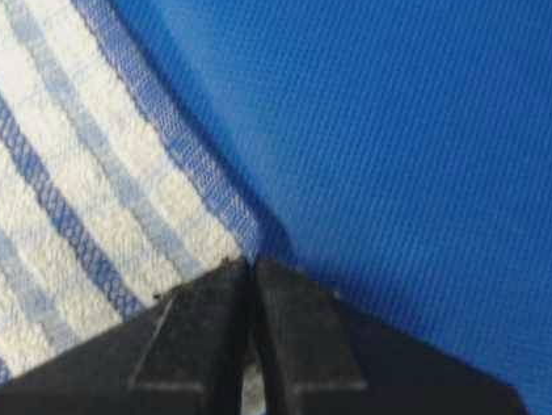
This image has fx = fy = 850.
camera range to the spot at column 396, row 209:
6.0 inches.
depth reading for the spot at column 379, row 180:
6.0 inches.
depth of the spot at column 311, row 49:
6.1 inches.
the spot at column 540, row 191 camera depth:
6.0 inches.
